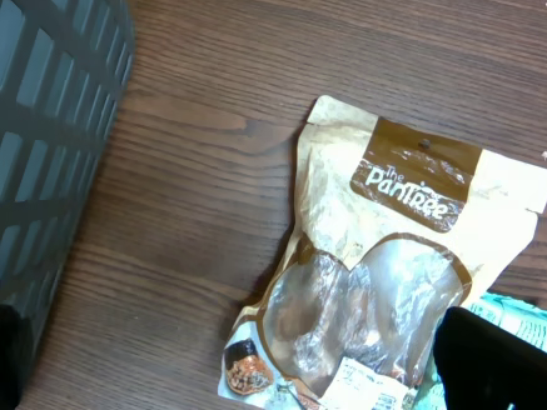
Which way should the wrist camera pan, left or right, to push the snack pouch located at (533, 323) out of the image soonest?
Left.
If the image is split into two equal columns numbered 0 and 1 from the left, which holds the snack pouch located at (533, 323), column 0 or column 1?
Column 1.
